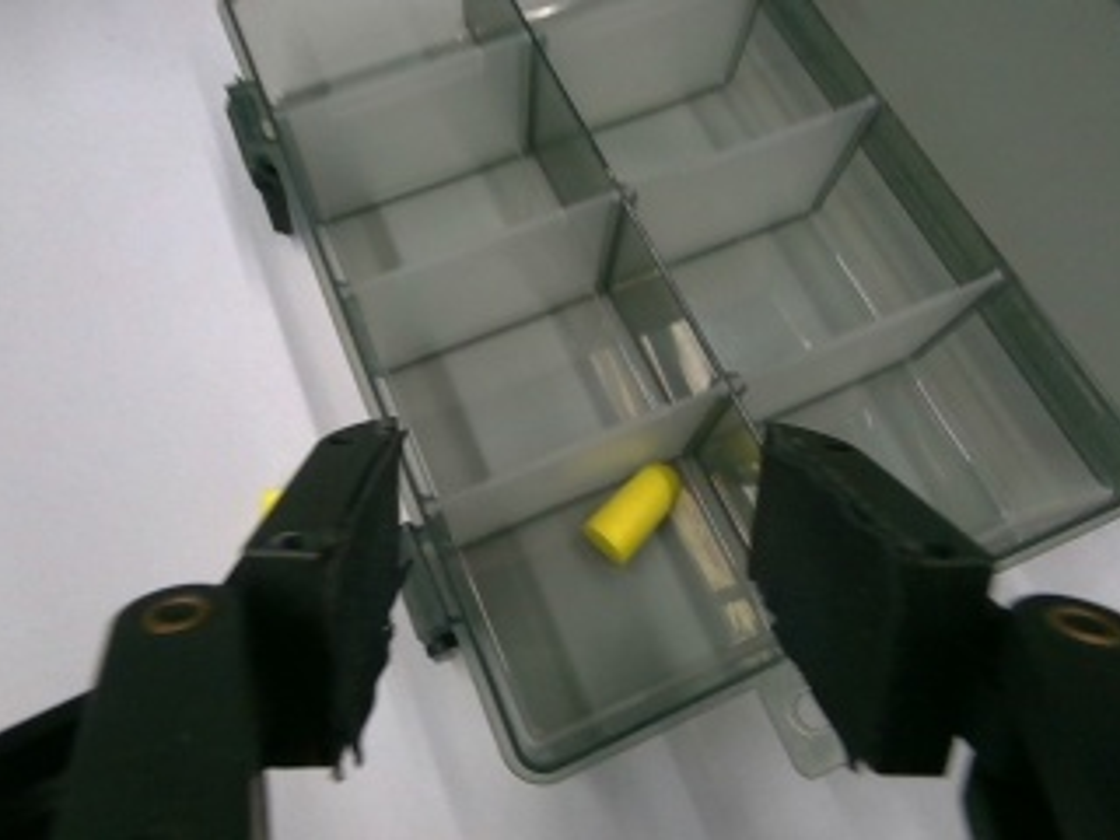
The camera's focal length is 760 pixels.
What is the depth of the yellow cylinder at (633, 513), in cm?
17.4
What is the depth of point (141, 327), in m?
0.199
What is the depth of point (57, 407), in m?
0.191
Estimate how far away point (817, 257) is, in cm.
20.2
